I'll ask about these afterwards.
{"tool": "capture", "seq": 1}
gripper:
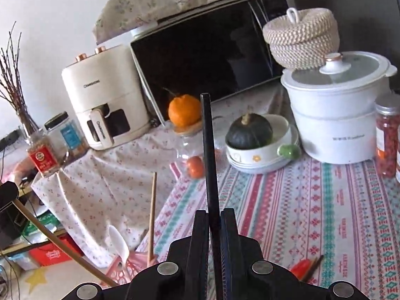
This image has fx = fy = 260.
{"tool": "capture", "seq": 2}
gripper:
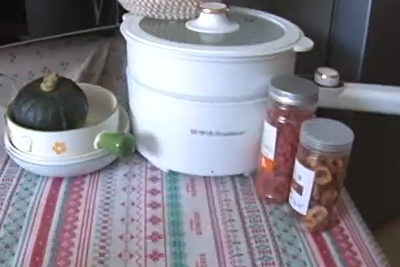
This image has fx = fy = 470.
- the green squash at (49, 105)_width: 4.1 inches
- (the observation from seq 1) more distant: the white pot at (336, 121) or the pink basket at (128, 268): The white pot
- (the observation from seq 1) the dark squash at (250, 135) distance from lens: 21.7 inches
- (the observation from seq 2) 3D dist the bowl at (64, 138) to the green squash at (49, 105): 2.0 inches
